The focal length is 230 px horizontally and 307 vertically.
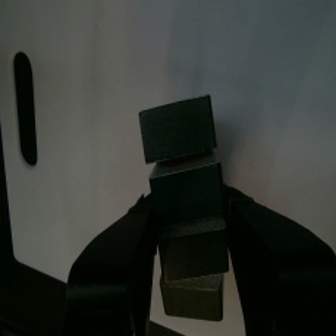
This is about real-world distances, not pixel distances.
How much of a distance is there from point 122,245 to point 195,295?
0.051m

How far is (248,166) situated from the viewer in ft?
0.586

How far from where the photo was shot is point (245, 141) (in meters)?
0.176

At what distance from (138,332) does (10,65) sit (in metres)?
0.242

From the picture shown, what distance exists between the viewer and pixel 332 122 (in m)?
0.153

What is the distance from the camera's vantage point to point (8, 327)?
33.2 cm

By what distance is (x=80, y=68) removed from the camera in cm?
21.2

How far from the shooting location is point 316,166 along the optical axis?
162 millimetres

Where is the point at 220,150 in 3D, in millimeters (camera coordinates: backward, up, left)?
(-184, 11, -43)

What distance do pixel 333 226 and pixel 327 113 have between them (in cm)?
6.4

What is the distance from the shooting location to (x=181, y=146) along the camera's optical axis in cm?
11.2

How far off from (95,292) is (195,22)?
0.155m

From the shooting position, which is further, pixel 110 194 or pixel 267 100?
pixel 110 194

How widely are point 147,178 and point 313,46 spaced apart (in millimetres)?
148

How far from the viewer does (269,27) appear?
15.4 cm

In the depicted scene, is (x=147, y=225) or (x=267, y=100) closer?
(x=147, y=225)

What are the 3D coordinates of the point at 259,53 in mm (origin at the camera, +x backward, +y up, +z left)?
(-160, 61, -64)

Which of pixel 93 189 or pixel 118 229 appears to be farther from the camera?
pixel 93 189

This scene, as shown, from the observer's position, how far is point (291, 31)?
0.150 m

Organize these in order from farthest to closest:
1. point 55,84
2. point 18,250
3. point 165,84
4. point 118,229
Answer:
point 18,250 → point 55,84 → point 165,84 → point 118,229

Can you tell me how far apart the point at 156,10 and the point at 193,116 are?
102mm

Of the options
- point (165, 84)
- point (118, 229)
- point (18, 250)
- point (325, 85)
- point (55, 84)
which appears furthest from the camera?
point (18, 250)

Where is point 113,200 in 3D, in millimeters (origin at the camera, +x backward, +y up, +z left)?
(-230, -24, 54)
